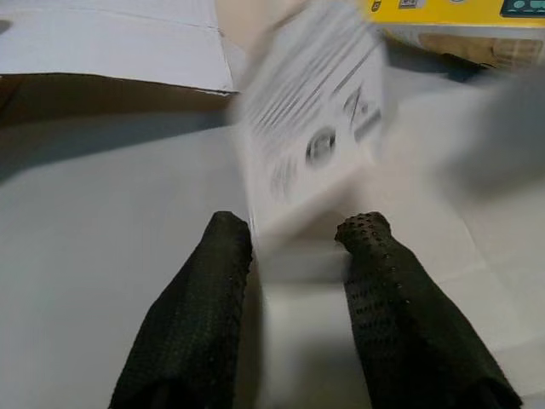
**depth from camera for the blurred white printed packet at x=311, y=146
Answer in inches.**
3.5 inches

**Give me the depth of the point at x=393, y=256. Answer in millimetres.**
74 millimetres

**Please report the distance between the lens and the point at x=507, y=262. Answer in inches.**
3.8 inches

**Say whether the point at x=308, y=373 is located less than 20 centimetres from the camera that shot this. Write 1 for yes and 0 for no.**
1

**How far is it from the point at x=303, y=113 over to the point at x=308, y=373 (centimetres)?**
6.9 centimetres

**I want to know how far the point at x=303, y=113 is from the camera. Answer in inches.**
3.9 inches

